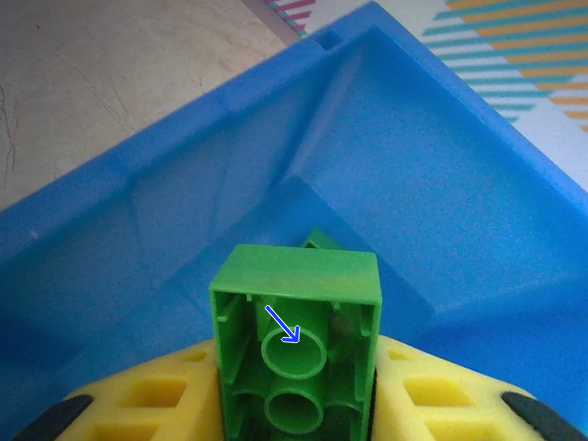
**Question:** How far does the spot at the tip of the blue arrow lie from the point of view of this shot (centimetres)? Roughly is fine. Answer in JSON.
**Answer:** {"answer_cm": 8}

